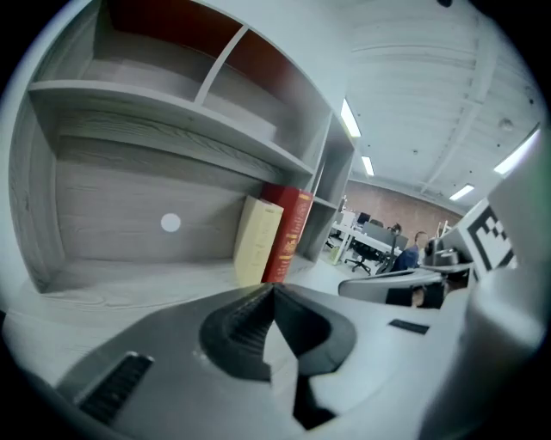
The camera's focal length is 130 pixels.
Operator: What's the spatial distance between the red book seen at (x=287, y=234) and the surface at (x=176, y=143)? Use a full sentence. If something is missing from the image, reply 'absent'.
Robot: The vector from the red book seen at (x=287, y=234) to the surface at (x=176, y=143) has a length of 30.9 centimetres.
Operator: what depth is the surface at (x=345, y=159) at
Use a full sentence.
Robot: The camera sees the surface at (x=345, y=159) at a depth of 49.6 centimetres.
Operator: Which is further into the scene, the surface at (x=219, y=105) or the surface at (x=312, y=218)? Use a full sentence.
Robot: Depth comparison of the surface at (x=219, y=105) and the surface at (x=312, y=218): the farther is the surface at (x=312, y=218).
Operator: What's the length of the vector from the cream book seen at (x=258, y=241) to the surface at (x=282, y=277)? Use a full sentence. If something is missing from the image, reply 'absent'.
Robot: The direct distance between the cream book seen at (x=258, y=241) and the surface at (x=282, y=277) works out to 14.0 centimetres.
